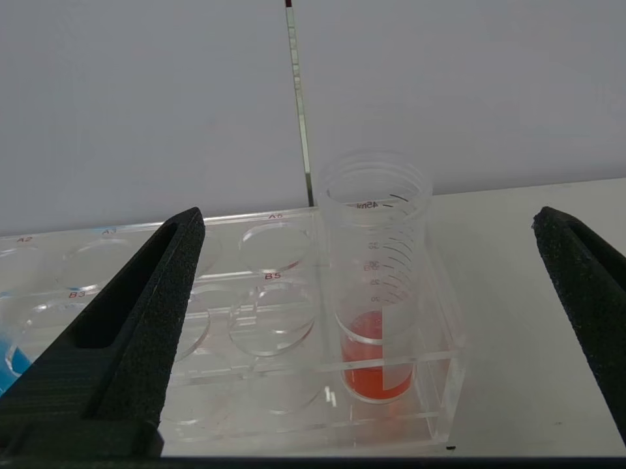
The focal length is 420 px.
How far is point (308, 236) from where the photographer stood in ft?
0.950

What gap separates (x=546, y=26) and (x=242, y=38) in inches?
7.17

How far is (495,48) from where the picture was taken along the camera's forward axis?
252mm

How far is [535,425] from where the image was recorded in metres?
0.186

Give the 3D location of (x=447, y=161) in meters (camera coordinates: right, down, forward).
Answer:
(0.099, -0.054, 0.303)

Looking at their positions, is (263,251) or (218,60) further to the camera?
(263,251)

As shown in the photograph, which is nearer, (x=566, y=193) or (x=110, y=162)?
(x=110, y=162)

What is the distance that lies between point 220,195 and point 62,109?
0.109 m

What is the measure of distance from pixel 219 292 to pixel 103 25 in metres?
0.161

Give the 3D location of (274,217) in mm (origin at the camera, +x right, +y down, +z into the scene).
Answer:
(-28, -12, 312)

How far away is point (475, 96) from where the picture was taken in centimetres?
27.2

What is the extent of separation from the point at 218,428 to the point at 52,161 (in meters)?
0.209

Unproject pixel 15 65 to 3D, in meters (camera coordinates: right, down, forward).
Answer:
(-0.167, -0.095, 0.244)

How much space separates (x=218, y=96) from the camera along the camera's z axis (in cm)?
26.2

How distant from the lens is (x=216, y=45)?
24.2cm

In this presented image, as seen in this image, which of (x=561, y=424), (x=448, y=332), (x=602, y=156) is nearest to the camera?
(x=561, y=424)

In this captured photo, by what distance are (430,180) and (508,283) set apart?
0.098m

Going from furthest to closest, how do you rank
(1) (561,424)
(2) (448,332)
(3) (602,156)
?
(3) (602,156) → (2) (448,332) → (1) (561,424)

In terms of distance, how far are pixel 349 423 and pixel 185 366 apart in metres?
0.087

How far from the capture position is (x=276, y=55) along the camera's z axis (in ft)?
0.812

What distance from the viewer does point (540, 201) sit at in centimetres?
31.2

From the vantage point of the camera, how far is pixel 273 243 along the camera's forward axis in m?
0.285

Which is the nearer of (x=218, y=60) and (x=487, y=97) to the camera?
(x=218, y=60)
